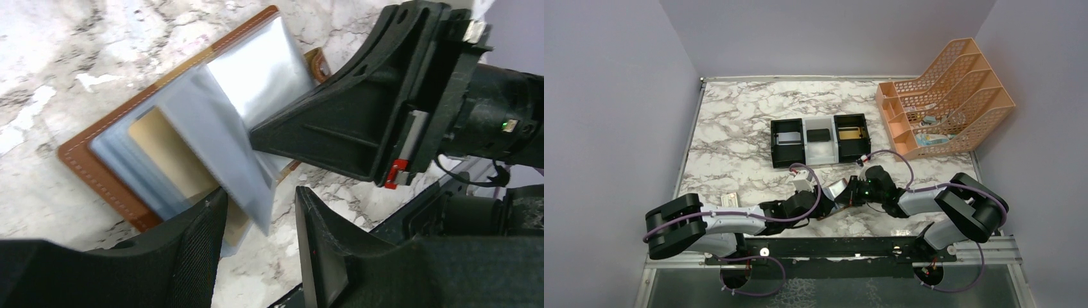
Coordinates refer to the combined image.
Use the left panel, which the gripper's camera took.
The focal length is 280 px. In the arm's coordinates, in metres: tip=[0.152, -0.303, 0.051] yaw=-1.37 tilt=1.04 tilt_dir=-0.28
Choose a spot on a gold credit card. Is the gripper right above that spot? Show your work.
Gold credit card: pixel (171, 150)
Where the gripper would land: (248, 190)
Offset right in the picture ≈ -0.039 m
Offset up in the picture ≈ 0.022 m
Picture right, in the arm's axes = (cos(yaw), sin(yaw)) = (cos(-1.37), sin(-1.37)) = (0.199, -0.980)
Picture up, in the arm's axes = (-sin(yaw), cos(yaw)) = (0.980, 0.199)
Move = offset right × picture right + offset up × picture up = -0.039 × (0.199, -0.980) + 0.022 × (0.980, 0.199) = (0.014, 0.043) m
New position = tip + move = (0.152, -0.303) + (0.014, 0.043) = (0.166, -0.260) m
Length of the move = √(0.014² + 0.043²) = 0.045 m
Lined up (within 0.02 m)? 0.045 ≥ 0.02, so no
